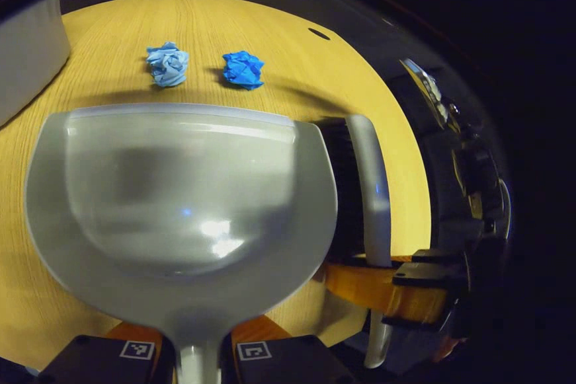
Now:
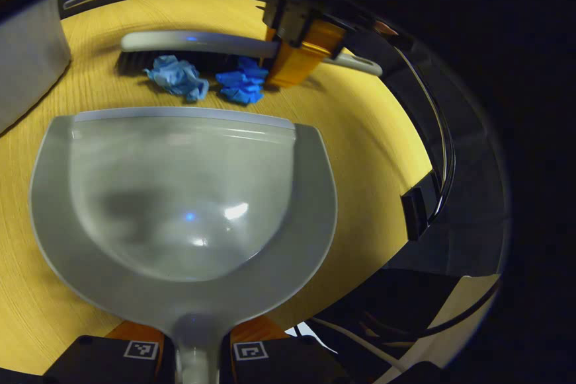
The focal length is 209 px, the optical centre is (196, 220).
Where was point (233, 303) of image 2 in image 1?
on the gripper
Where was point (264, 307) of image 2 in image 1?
on the gripper
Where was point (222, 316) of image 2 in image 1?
on the gripper
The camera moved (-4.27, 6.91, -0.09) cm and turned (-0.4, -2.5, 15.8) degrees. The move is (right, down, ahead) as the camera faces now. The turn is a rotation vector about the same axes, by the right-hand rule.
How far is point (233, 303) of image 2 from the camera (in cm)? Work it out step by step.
Match in image 1: it moves with the camera, so can't triangulate
Depth ≈ 11.9 cm
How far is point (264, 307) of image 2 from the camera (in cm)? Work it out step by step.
Match in image 1: it moves with the camera, so can't triangulate
Depth ≈ 10.9 cm
